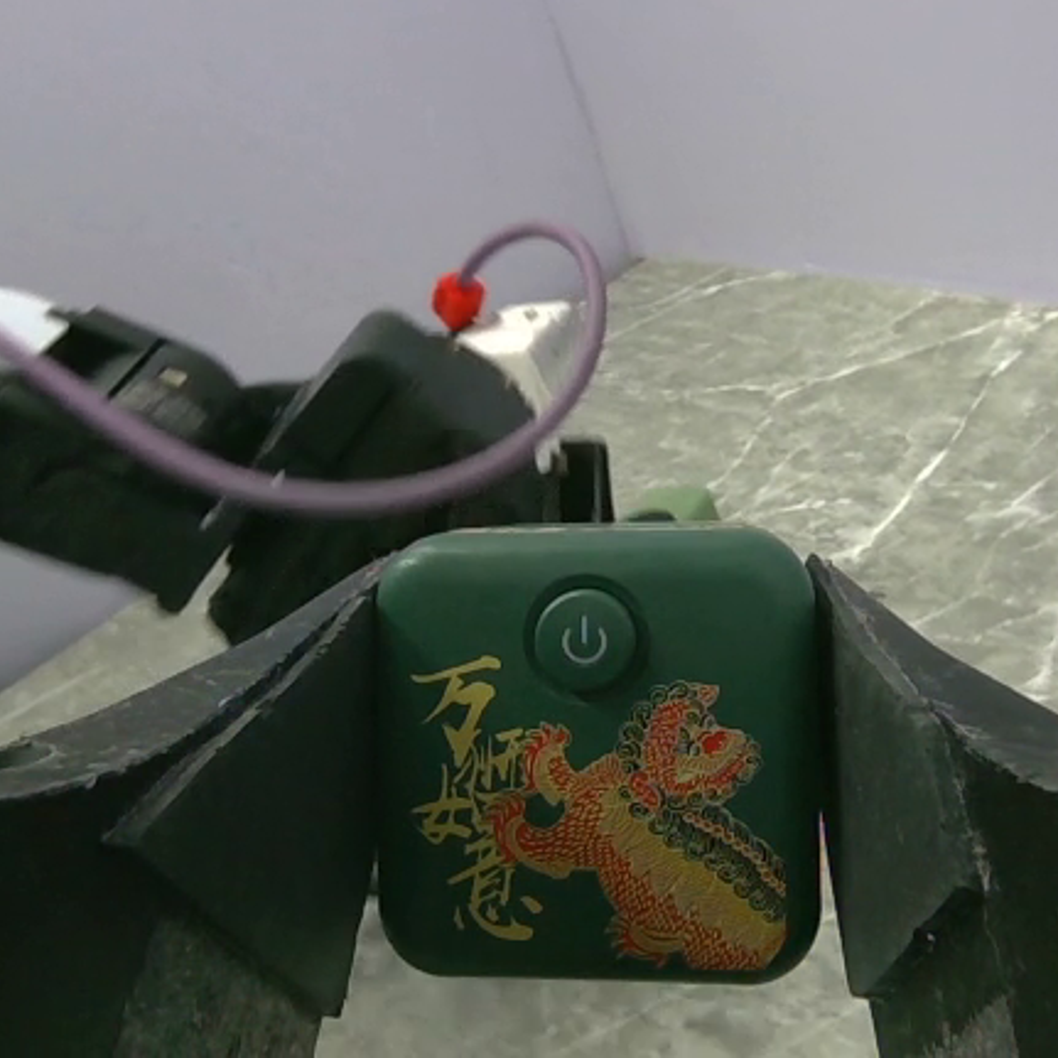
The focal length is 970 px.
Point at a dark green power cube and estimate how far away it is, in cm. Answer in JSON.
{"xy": [600, 688], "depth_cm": 11.6}
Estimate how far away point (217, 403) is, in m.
0.323
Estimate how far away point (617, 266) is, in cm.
102.3
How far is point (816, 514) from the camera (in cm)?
55.6
